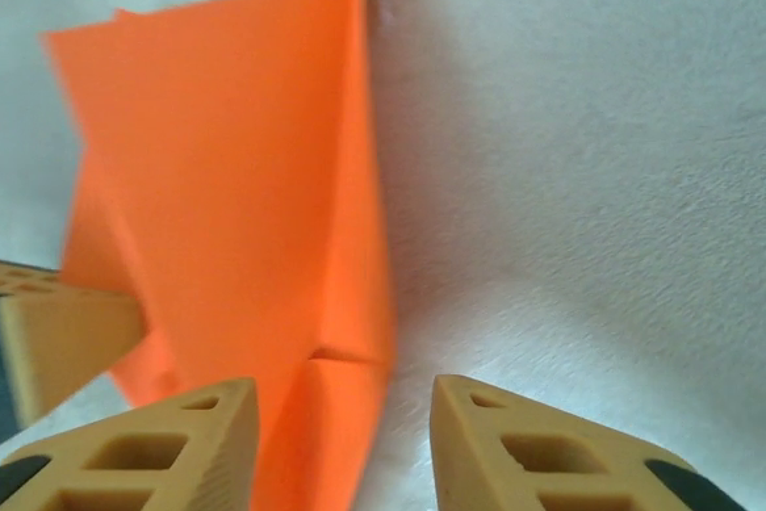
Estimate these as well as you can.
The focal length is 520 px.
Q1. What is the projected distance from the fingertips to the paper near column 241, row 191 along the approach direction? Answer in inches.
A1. approximately 2.0 inches

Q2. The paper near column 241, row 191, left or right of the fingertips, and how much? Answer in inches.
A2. left by 1.1 inches

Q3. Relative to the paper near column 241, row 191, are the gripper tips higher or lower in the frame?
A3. lower

